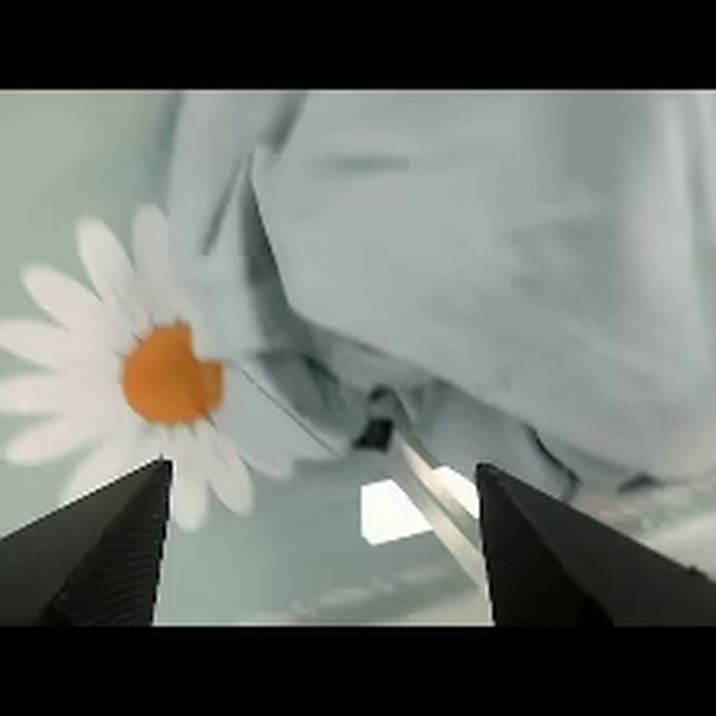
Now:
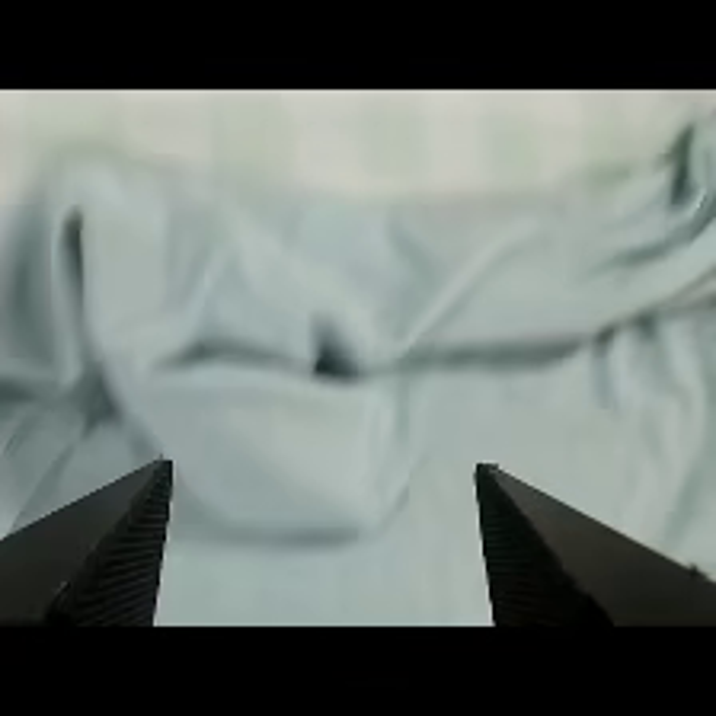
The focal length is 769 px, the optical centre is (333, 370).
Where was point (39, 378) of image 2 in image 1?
out of view
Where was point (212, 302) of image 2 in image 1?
out of view
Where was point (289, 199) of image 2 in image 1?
out of view
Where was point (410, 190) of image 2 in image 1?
out of view
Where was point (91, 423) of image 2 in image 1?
out of view
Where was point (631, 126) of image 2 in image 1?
out of view
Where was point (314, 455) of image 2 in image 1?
out of view
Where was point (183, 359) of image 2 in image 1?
out of view
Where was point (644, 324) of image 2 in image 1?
out of view
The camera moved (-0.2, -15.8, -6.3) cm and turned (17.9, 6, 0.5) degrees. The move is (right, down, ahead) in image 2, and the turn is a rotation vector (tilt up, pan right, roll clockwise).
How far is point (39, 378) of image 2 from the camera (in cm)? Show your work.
Same point in image 1: out of view, so can't triangulate
Estimated depth ≈ 30.4 cm
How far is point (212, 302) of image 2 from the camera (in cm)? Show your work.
Same point in image 1: out of view, so can't triangulate
Estimated depth ≈ 33.9 cm
